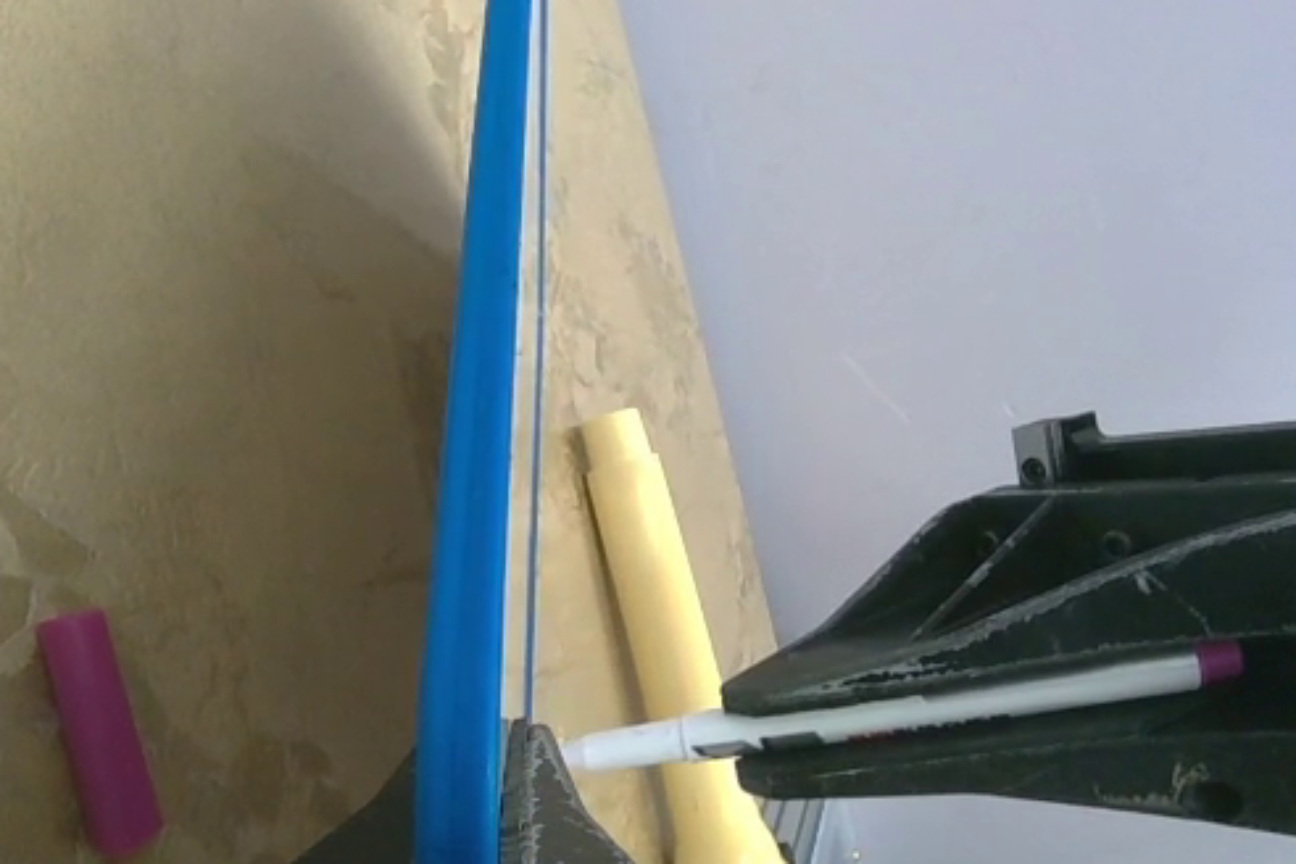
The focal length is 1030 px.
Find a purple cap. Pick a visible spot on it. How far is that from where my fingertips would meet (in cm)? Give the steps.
Where the fingertips would meet: pixel (492, 747), depth ≈ 14.8 cm
Purple cap: pixel (96, 728), depth ≈ 17.4 cm
Forward = object depth − fingertip depth = 17.4 − 14.8 = 2.6 cm
Right of the fingertips ≈ -6.9 cm
Down from the fingertips ≈ 0.1 cm
Straight-line distance = √(forward² + right² + down²) = √(2.6² + (-6.9)² + 0.1²) = 7.4 cm
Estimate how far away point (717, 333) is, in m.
0.685
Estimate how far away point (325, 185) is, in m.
0.282
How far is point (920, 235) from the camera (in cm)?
63.0
